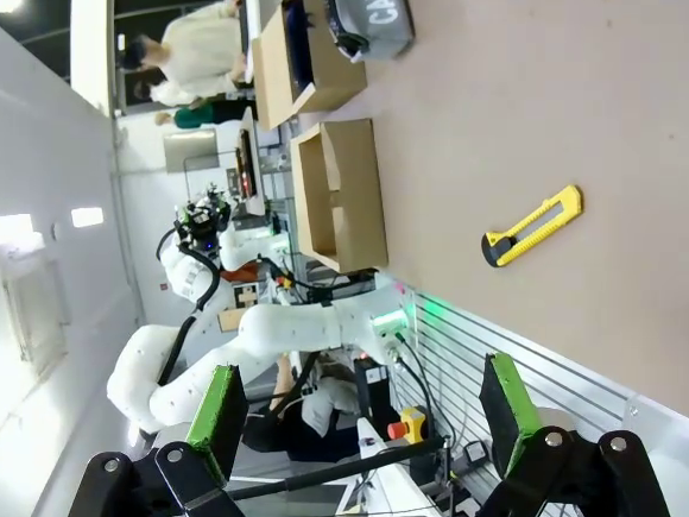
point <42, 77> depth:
2.9 meters.
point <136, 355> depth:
0.9 meters.
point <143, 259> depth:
5.3 meters.
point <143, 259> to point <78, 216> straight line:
1.8 meters.
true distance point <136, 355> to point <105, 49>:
5.4 meters.
